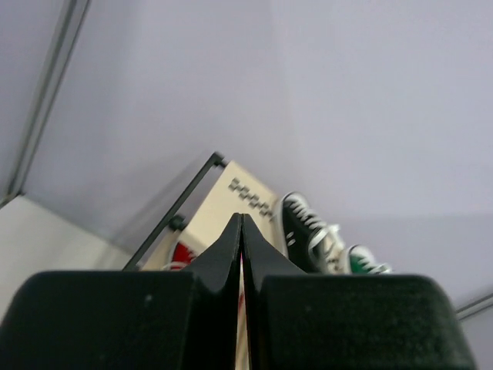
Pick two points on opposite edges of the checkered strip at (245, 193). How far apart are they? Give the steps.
True size ≈ 9.6 cm
Opposite edges: (231, 182), (271, 215)
Apparent size = √((271 − 231)² + (215 − 182)²) = 52 px
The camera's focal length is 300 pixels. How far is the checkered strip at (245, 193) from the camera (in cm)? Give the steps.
Distance from the camera = focal length × true size / apparent size = 300 × 9.6 / 52 = 55.4 cm
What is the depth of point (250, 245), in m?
0.105
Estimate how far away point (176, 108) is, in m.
0.635
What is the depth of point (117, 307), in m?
0.032
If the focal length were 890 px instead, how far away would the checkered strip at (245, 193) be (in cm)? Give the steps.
Distance from the camera = focal length × true size / apparent size = 890 × 9.6 / 52 = 164.3 cm
